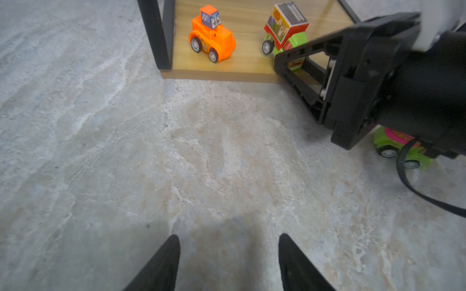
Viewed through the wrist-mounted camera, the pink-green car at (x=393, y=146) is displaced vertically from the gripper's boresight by 2.1 centimeters up.
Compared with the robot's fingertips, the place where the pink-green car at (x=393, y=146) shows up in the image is higher.
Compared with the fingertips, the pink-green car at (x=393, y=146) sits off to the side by 15.5 centimeters right.
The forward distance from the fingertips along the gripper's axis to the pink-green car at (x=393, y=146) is 7.4 centimeters.
